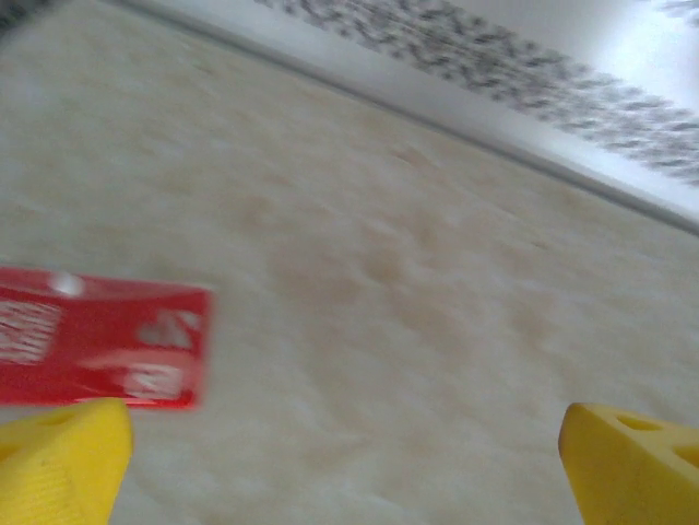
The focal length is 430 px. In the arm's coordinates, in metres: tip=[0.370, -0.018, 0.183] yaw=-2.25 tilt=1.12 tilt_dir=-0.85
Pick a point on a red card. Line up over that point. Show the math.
Red card: at (99, 352)
Where the gripper would land: (238, 512)
Error right in the picture: about -0.089 m
Error up in the picture: about 0.073 m
Picture right, in the arm's axes = (cos(yaw), sin(yaw)) = (cos(-2.25), sin(-2.25)) = (-0.628, -0.778)
Picture up, in the arm's axes = (-sin(yaw), cos(yaw)) = (0.778, -0.628)
Move = error right * picture right + error up * picture up = -0.089 * (-0.628, -0.778) + 0.073 * (0.778, -0.628) = (0.113, 0.023) m
Target = tip + move = (0.370, -0.018) + (0.113, 0.023) = (0.483, 0.005) m
Length of the move = sqrt(0.113^2 + 0.023^2) = 0.115 m
Already lined up (within 0.02 m)? 0.115 >= 0.02, so no
